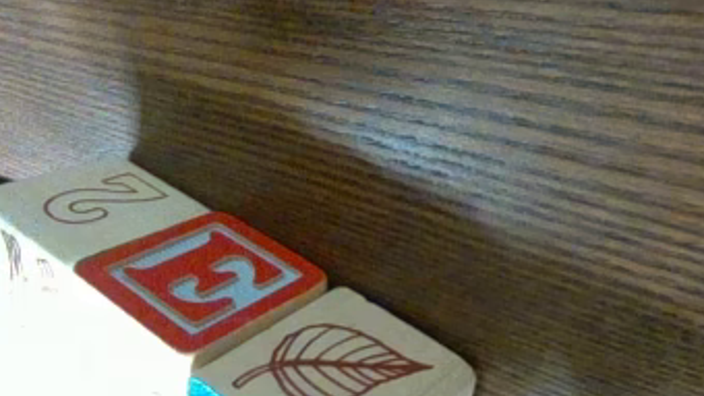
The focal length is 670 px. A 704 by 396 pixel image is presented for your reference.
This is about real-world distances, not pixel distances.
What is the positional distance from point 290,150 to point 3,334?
175mm

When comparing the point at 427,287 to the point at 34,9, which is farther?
the point at 34,9

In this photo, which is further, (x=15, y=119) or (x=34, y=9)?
(x=15, y=119)

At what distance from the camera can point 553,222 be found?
86mm

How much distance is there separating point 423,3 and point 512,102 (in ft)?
0.059

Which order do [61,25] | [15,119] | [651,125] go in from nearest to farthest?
[651,125]
[61,25]
[15,119]

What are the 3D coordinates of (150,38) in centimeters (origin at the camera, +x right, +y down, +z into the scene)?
(-3.7, -2.9, 13.2)

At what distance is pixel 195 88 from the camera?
127 millimetres

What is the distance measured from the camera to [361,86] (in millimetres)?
101

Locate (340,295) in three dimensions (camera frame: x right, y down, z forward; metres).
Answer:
(-0.002, 0.016, 0.112)

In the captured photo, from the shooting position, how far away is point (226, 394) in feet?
0.301

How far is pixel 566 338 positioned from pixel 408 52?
45mm

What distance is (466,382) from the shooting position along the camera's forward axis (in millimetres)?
98

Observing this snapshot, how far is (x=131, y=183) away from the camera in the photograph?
138mm

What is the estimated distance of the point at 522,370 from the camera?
9.6 cm

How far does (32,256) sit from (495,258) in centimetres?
7.9

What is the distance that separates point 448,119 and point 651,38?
0.029 meters

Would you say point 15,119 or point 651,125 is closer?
point 651,125

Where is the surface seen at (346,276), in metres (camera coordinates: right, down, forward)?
(-0.001, 0.014, 0.115)

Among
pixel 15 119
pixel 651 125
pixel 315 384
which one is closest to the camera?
pixel 651 125

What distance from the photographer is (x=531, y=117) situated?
84 mm

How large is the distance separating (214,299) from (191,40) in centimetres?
4.7

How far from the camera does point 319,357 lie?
0.099 metres
